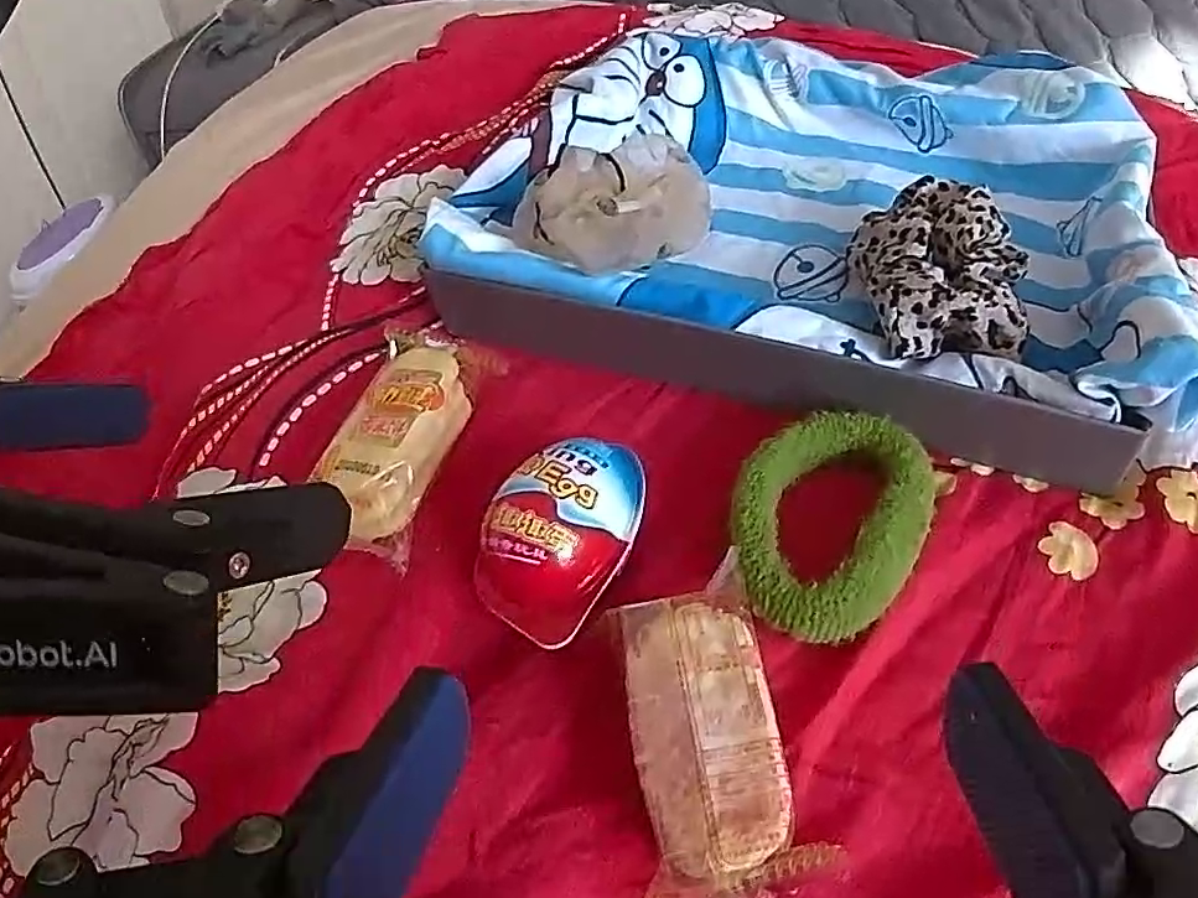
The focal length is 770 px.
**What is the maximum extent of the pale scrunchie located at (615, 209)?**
8.2 centimeters

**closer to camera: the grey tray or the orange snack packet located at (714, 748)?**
the orange snack packet

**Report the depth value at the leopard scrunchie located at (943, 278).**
26.2 centimeters

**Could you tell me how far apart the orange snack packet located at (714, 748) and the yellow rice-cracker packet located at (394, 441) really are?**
16.1 centimeters

